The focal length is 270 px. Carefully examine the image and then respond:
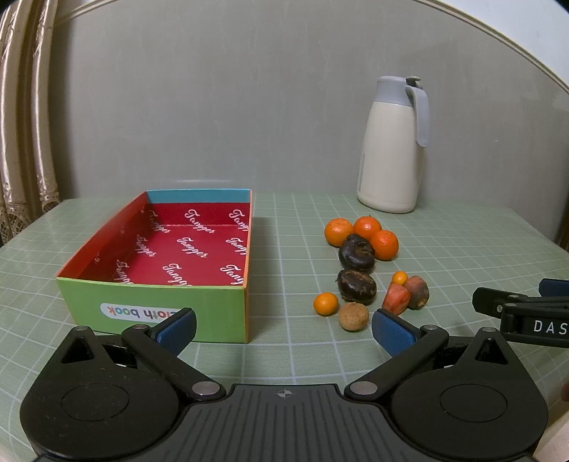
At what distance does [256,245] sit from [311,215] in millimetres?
140

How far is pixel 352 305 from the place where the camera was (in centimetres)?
21.5

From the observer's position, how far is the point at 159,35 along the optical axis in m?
0.437

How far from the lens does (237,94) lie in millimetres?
514

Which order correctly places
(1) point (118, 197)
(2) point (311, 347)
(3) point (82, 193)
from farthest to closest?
(3) point (82, 193) > (1) point (118, 197) > (2) point (311, 347)

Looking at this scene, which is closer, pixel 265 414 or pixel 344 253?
pixel 265 414

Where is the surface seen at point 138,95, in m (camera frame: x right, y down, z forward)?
(-0.332, -0.316, 0.493)

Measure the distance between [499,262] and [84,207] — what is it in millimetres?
792

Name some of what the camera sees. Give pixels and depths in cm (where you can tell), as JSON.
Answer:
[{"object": "curtain", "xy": [22, 123]}, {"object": "tan round fruit", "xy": [352, 316], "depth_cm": 20.7}, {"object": "open cardboard box", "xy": [156, 306], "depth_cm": 17.2}]

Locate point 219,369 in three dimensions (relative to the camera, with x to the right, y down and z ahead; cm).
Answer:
(-4.7, 10.0, 17.3)

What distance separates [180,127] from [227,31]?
0.243 metres

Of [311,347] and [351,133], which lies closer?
[311,347]

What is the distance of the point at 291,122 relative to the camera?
0.545m

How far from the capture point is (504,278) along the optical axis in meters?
0.291

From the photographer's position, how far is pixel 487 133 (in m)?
0.545

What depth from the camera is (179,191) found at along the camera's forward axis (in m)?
0.372

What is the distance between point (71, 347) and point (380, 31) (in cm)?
69.3

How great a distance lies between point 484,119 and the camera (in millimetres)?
530
